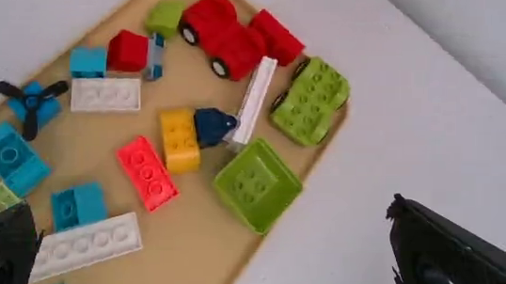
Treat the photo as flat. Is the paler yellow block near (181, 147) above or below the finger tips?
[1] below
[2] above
[2] above
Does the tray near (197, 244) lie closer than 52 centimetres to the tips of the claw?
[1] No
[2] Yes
[2] Yes
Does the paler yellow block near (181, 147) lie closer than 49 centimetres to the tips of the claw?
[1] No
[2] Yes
[2] Yes
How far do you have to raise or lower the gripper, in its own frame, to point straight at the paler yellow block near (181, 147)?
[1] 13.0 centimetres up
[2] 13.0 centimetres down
[2] 13.0 centimetres down
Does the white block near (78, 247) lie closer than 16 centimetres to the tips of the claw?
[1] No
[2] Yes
[1] No
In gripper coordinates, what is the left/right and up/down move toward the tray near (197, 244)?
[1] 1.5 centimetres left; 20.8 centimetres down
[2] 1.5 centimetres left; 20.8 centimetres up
[1] 1.5 centimetres left; 20.8 centimetres down
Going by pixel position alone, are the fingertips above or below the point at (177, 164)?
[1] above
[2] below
[2] below
